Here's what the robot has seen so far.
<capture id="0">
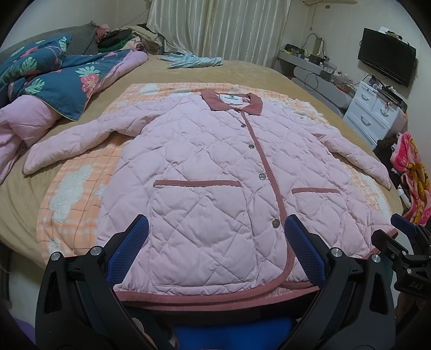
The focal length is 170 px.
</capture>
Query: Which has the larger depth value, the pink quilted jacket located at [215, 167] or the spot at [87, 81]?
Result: The spot at [87, 81].
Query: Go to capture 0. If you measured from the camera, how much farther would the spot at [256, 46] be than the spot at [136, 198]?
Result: 196.4 cm.
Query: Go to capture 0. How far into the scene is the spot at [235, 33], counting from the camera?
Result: 200.6 cm.
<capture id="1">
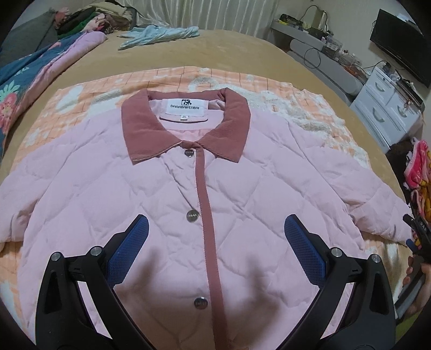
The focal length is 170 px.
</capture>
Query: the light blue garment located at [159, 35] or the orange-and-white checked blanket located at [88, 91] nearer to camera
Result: The orange-and-white checked blanket.
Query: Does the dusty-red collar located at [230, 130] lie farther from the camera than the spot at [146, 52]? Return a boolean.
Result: False
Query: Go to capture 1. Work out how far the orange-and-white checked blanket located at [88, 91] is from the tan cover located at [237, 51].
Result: 67.4 cm.
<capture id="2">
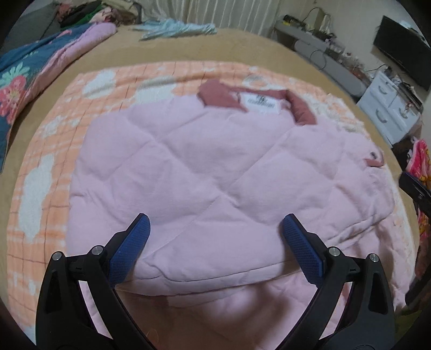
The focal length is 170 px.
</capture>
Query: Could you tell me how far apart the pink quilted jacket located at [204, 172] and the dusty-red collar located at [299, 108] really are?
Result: 27.8 cm.
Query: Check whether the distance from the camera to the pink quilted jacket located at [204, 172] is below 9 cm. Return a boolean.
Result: False
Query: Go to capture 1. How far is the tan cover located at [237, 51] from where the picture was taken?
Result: 65.3 cm.
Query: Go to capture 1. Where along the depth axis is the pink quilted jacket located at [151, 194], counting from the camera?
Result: 19.2 cm.
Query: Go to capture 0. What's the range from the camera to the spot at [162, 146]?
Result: 33.5 cm.
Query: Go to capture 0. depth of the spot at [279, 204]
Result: 26.8 cm.
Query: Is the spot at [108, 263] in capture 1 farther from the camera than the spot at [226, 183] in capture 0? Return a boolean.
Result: False
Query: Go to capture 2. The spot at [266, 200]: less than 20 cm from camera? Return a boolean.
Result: True
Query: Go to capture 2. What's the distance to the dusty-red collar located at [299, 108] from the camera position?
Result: 29.2 cm.
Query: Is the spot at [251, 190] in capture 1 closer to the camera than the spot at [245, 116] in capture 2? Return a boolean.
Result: False
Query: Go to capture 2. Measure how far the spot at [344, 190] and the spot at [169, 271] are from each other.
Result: 17.6 cm.
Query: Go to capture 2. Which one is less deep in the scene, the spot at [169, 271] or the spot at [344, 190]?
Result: The spot at [169, 271].
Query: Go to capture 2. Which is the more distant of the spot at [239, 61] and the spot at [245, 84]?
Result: The spot at [239, 61].
